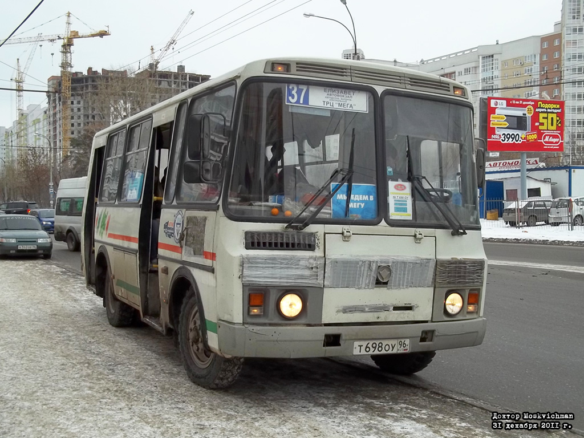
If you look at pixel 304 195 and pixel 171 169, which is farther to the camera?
pixel 171 169

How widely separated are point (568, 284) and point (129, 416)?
35.2 ft

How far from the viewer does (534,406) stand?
18.5 feet

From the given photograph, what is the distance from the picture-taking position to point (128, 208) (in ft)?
26.2

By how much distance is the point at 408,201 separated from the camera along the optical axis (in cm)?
552

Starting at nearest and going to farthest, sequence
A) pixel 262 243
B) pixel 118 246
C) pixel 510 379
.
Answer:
1. pixel 262 243
2. pixel 510 379
3. pixel 118 246

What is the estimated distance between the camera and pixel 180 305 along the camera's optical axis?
6312 millimetres

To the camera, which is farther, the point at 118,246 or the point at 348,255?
the point at 118,246

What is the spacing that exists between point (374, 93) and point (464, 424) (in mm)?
2654

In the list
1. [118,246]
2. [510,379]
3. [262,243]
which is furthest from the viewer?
[118,246]

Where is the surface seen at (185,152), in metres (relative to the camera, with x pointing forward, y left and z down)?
(6.24, 0.99, -0.61)

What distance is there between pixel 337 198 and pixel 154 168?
2.95m

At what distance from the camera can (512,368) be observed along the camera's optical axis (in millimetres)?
6883

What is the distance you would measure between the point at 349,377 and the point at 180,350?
5.28ft

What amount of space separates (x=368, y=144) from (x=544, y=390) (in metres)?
2.80

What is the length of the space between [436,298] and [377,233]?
0.76m

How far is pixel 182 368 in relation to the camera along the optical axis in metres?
6.61

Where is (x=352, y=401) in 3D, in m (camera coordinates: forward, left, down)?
(5.54, -0.49, 1.49)

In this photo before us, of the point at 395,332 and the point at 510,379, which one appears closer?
the point at 395,332

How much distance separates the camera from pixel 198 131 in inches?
211

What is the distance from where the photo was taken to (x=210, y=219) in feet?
17.5

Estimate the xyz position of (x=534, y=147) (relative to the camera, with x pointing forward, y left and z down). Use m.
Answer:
(39.78, -14.22, -4.20)

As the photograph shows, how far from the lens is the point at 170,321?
6.41m
